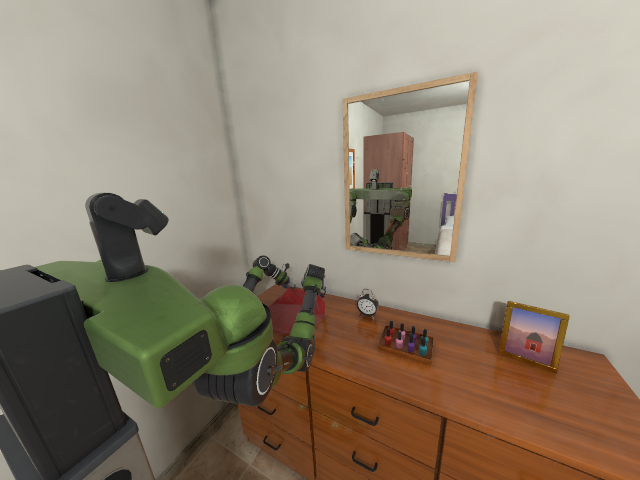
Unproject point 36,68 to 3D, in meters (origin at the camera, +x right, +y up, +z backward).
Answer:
(-0.908, 0.549, -0.755)

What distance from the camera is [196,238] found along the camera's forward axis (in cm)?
129.5

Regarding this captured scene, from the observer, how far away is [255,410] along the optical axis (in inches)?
49.25

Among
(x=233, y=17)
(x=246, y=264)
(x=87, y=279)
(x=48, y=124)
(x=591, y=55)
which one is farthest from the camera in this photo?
(x=246, y=264)

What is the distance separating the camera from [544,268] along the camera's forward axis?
2.902ft

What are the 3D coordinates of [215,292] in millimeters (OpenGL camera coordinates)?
(-181, -91, -407)

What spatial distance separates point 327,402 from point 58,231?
3.889 feet

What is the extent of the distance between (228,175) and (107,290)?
1163 mm

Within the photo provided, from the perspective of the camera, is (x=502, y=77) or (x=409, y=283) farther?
(x=409, y=283)

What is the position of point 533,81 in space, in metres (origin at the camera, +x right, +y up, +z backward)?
(0.693, 0.514, -0.765)

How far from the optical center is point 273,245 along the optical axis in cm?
149.9

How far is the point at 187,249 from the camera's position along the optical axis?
4.118 feet

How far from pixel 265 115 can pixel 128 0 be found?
25.30 inches

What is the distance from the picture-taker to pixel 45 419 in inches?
12.25

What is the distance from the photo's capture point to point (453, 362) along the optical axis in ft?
2.852

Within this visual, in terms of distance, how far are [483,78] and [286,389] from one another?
1456 millimetres

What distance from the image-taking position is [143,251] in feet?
3.516

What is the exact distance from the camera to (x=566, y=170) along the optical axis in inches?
30.92

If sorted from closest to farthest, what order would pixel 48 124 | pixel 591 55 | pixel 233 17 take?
pixel 591 55, pixel 48 124, pixel 233 17

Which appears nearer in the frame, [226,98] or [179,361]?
[179,361]

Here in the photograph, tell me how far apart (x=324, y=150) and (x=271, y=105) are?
15.23 inches

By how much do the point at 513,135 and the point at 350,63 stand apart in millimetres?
693

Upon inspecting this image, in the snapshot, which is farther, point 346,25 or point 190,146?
point 190,146
